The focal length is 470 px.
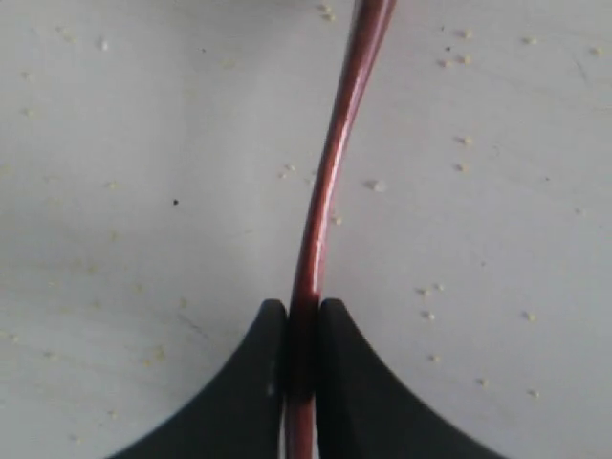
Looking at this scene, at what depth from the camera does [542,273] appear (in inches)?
5.00

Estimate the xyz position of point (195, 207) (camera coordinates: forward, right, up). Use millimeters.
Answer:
(137, -32, 1)

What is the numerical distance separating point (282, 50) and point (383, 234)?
5.8cm

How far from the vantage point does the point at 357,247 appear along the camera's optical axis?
13.2 cm

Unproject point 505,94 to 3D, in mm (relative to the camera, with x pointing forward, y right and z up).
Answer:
(125, 53, 31)

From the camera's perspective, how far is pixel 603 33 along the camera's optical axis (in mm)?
121

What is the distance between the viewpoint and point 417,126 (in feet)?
0.419

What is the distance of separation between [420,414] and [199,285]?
83 mm

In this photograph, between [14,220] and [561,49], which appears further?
[14,220]

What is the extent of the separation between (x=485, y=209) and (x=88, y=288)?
0.117 metres

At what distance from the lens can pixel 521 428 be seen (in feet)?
0.428

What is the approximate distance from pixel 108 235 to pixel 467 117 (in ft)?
0.352

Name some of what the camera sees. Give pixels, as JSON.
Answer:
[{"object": "spoon handle", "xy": [319, 209]}]

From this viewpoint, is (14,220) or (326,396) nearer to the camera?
(326,396)

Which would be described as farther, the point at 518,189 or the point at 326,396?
the point at 518,189

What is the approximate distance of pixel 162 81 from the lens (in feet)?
0.443

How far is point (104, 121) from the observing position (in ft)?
0.452

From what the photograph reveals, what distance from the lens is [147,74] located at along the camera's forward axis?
0.444 ft
